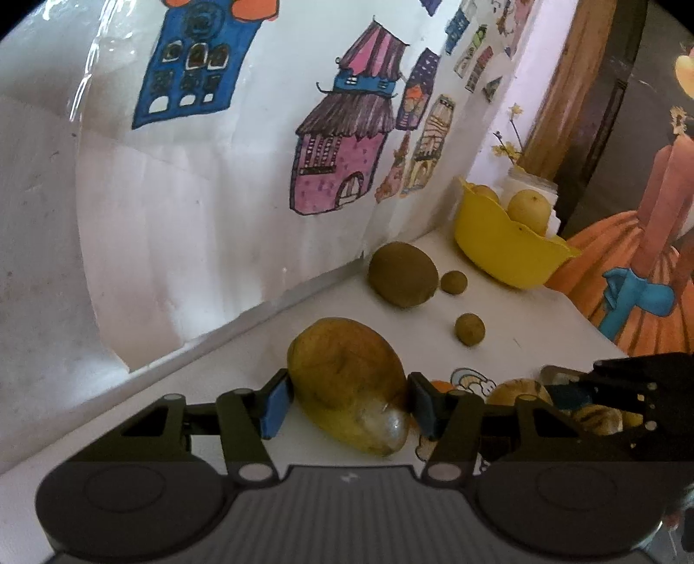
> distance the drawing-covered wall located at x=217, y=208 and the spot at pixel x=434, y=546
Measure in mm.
About 121 millimeters, straight-line.
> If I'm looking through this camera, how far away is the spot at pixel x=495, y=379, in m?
The depth is 0.243 meters.
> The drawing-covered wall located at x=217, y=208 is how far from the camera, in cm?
Roughly 11.1 centimeters from the viewpoint.
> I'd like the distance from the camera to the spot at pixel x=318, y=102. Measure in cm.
I'd say 12.3 centimeters.
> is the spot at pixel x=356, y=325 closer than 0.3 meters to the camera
yes
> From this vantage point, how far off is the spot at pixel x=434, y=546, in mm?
Roughly 38 millimeters.
